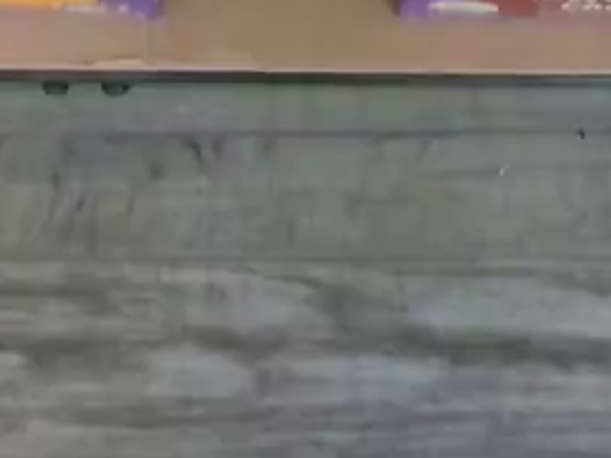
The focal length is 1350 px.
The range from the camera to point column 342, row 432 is fifty-one centimetres.
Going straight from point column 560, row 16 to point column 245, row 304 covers sixteen centimetres.
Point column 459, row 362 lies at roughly fifty-one centimetres from the camera.
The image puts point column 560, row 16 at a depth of forty-two centimetres.
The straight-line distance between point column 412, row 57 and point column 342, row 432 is fifteen centimetres.
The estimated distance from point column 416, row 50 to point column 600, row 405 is sixteen centimetres.
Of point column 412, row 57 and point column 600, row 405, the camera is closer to point column 412, row 57.
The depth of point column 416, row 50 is forty-four centimetres.
